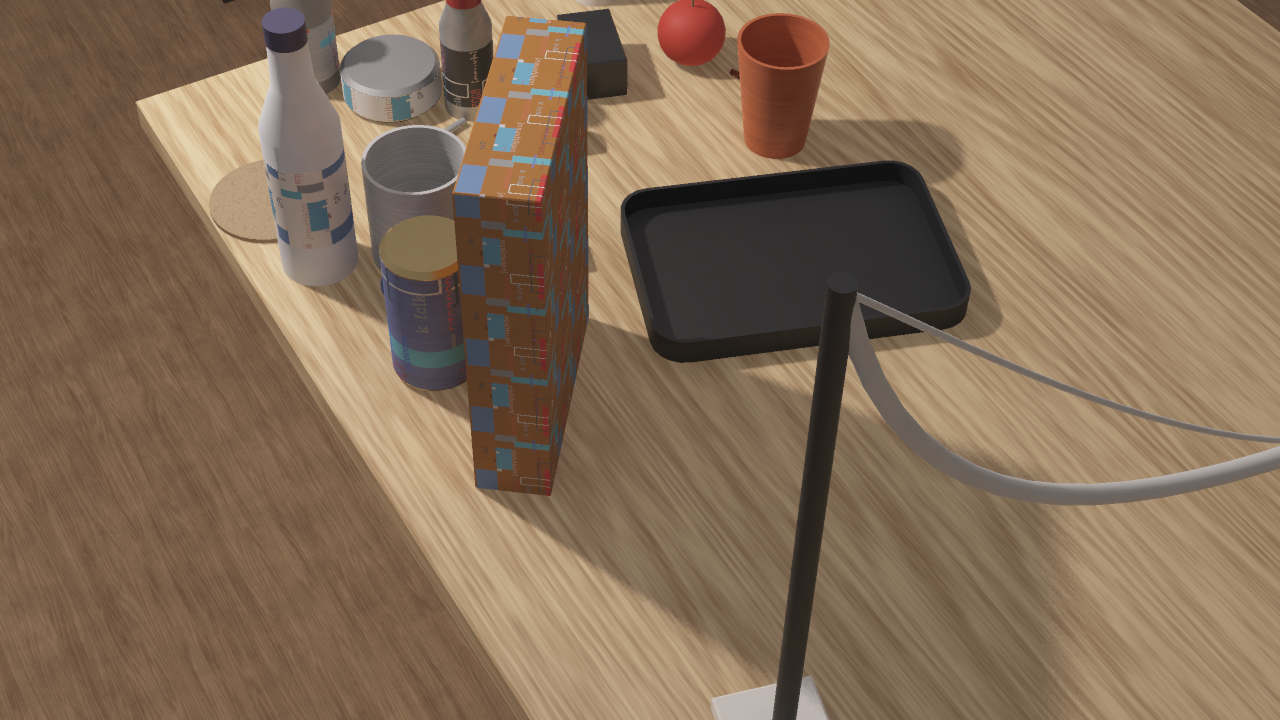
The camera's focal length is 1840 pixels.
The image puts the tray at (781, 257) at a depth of 146 cm.
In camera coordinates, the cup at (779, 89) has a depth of 148 cm.
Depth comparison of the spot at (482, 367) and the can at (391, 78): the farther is the can at (391, 78).
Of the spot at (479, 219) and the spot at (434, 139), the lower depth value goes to the spot at (479, 219).
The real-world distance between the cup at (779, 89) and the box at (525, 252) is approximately 43 cm.
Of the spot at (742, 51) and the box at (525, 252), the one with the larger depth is the spot at (742, 51).
